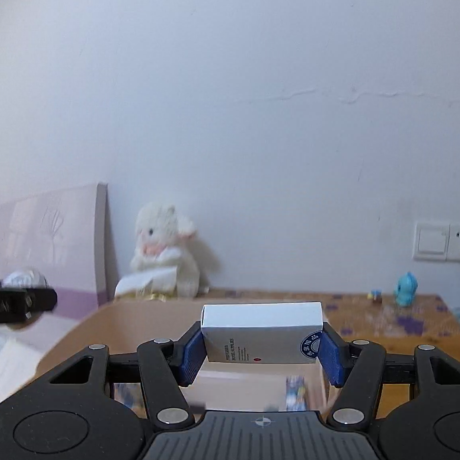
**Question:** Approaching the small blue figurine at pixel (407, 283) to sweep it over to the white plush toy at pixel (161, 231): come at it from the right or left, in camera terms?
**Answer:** right

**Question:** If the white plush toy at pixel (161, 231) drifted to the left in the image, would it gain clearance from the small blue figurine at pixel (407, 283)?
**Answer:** yes

